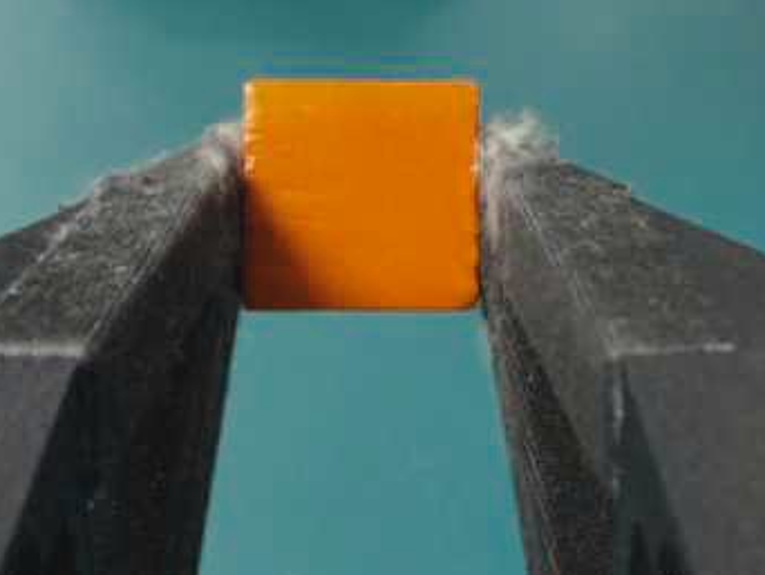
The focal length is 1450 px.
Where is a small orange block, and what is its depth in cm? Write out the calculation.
Location: (363, 193)
Edge pixels: (360, 307), (362, 81)
Apparent size = √((362 − 360)² + (307 − 81)²) = 226 px
Real size ≈ 2.4 cm
Depth = focal length × real size ÷ apparent size = 1450 × 2.4 ÷ 226 = 15.4 cm
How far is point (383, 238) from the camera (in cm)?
15.6
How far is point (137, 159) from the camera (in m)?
0.328
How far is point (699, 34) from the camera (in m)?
0.360
